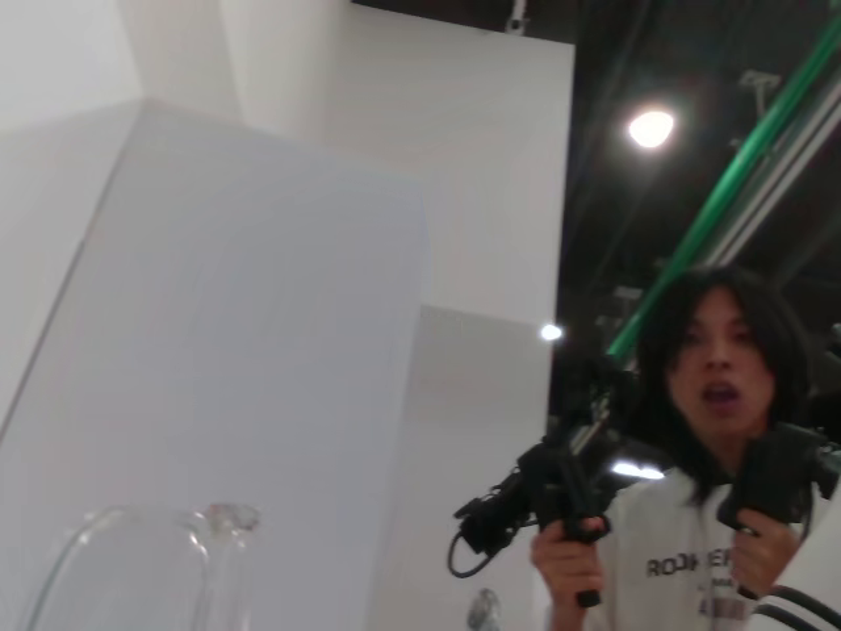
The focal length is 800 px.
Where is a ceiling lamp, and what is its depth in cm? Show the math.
Location: (651, 128)
Endpoints: (642, 115), (663, 140)
Size in the image = √((663 - 642)² + (140 - 115)²) = 33 px
Real size ≈ 17.2 cm
Depth = focal length × real size / size in the image = 800 × 17.2 / 33 = 417.0 cm
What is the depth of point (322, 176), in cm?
106.8
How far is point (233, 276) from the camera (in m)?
0.967
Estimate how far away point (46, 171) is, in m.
0.817
